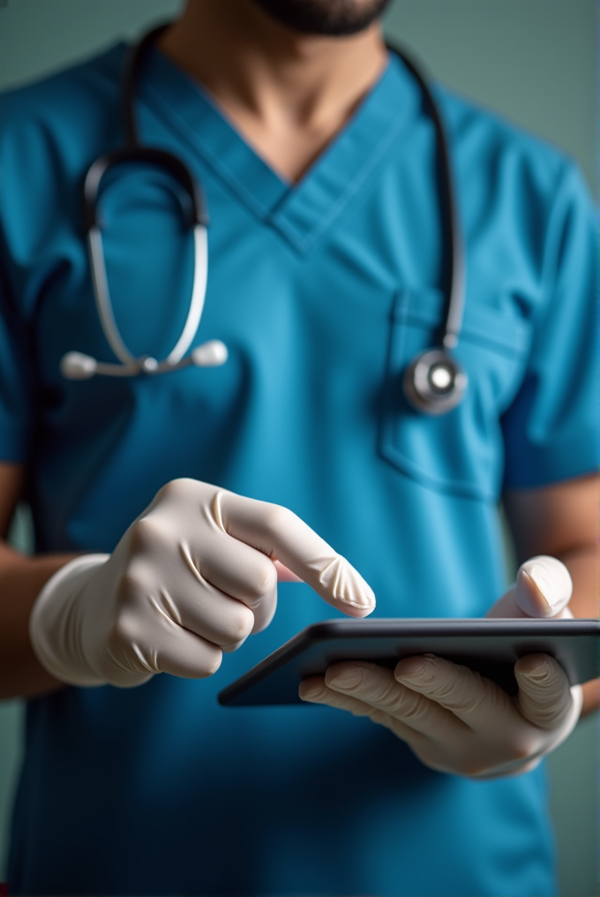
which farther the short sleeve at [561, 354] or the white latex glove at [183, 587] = The short sleeve
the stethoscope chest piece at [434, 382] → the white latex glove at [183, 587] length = 24.4 centimeters
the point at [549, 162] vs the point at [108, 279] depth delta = 14.7 centimeters
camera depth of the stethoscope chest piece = 81.7 centimeters
